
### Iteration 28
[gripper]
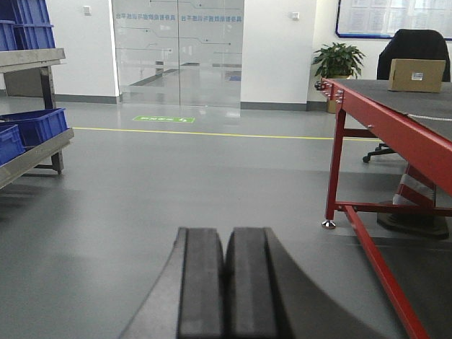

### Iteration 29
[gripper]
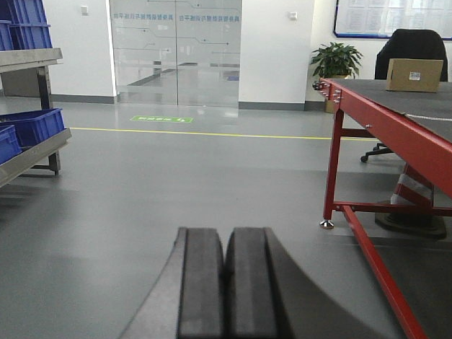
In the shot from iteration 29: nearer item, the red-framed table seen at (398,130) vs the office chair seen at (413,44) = red-framed table
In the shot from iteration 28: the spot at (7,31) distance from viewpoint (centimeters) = 176
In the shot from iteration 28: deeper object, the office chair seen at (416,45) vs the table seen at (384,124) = office chair
